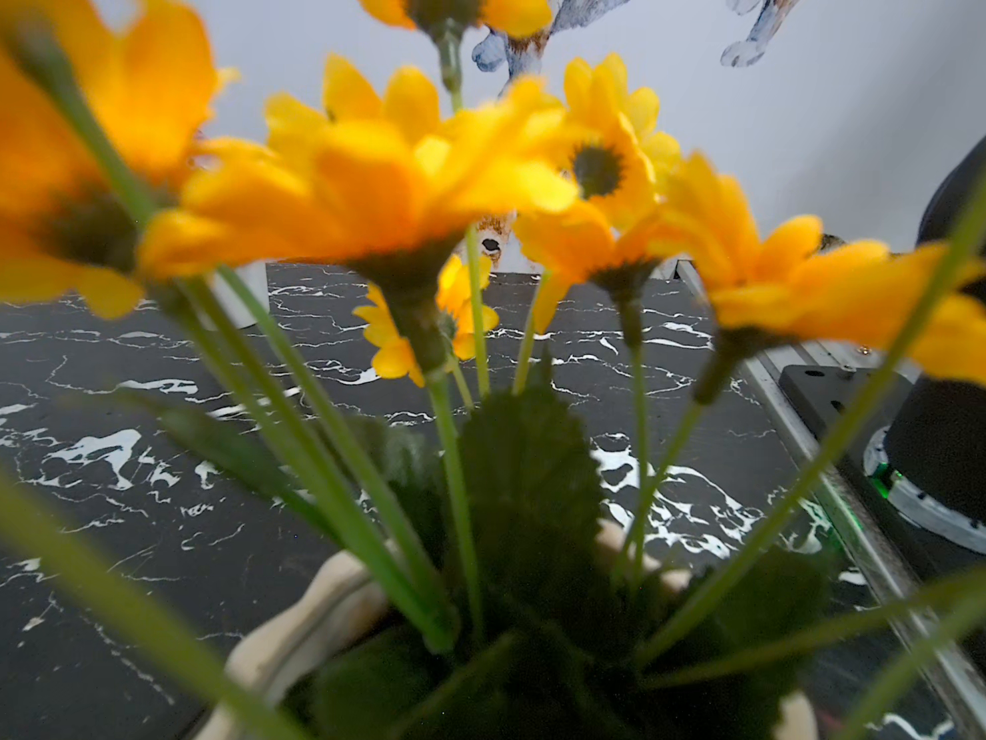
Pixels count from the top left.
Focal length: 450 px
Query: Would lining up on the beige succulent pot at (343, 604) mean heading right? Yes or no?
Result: no
